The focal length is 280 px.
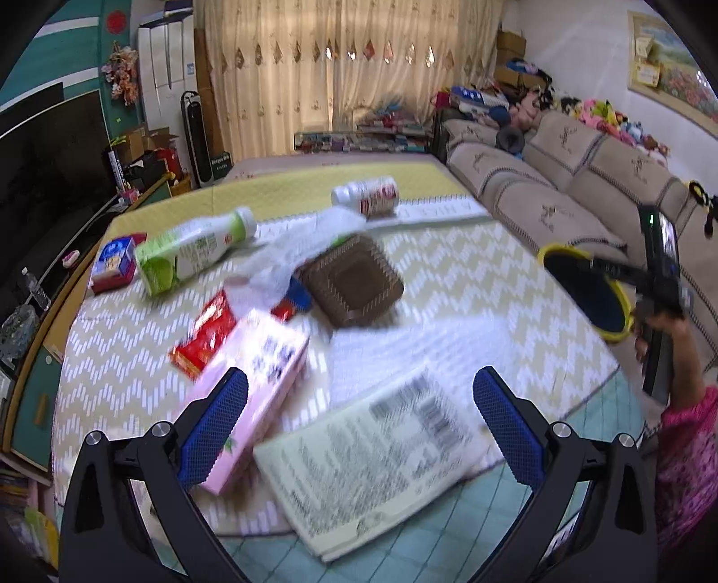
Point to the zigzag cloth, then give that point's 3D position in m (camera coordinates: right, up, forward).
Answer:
(471,287), at (0.126, 0.009, 0.284)

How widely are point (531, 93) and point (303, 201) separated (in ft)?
8.354

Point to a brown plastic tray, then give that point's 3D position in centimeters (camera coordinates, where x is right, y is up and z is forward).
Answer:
(355, 280), at (-0.1, 1.2, 21.3)

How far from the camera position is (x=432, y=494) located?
0.122 meters

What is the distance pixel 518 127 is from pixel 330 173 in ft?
7.425

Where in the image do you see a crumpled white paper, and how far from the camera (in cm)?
(310,242), 26.4 cm

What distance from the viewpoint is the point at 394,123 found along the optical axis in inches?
90.47

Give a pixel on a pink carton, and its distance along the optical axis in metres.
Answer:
[256, 395], 0.156 metres

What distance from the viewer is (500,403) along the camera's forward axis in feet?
0.271

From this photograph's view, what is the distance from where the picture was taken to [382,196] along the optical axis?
13.77 inches

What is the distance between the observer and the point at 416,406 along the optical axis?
146 mm

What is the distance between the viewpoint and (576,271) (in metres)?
0.441

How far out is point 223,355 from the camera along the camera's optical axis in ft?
0.551

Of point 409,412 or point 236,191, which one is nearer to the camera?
point 409,412

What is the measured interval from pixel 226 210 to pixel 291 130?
261.7 cm

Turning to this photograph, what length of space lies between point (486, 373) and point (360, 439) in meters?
0.078

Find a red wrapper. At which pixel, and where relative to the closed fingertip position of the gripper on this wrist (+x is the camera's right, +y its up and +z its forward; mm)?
[207, 337], offset (-131, -1, 86)

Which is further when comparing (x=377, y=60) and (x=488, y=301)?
(x=377, y=60)

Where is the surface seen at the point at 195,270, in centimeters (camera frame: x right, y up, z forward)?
(-18.3, 2.9, 27.4)

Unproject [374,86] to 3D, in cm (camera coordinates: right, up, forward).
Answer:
(18.5, 210.3, 217.7)

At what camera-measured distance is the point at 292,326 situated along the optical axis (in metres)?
0.240

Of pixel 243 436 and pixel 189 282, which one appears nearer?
pixel 243 436
